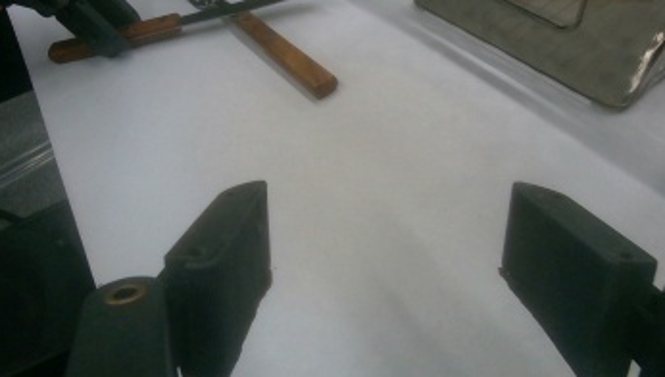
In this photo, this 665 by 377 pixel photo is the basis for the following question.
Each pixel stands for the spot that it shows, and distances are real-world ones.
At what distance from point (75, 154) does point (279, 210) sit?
136mm

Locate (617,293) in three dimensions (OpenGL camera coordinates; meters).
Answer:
(0.046, -0.017, -0.066)

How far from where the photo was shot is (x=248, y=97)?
0.824 feet

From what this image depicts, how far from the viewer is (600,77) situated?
190 mm

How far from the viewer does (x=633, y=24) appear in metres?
0.163

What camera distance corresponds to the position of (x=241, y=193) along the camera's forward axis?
9.3 cm

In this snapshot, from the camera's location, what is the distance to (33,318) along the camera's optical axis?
0.750ft

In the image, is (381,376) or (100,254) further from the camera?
(100,254)

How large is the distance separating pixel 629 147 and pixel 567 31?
0.199 ft

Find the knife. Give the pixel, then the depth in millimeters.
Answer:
(250, 2), 292 millimeters

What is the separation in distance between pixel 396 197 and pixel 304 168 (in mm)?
50

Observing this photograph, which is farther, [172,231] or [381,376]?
[172,231]

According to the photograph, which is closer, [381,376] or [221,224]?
[221,224]

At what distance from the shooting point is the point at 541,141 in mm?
197

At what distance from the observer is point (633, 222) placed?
0.546ft

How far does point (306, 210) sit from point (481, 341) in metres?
0.093

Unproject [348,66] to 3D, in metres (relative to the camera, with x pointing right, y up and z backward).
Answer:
(0.010, 0.074, -0.252)

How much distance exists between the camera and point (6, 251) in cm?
26.9
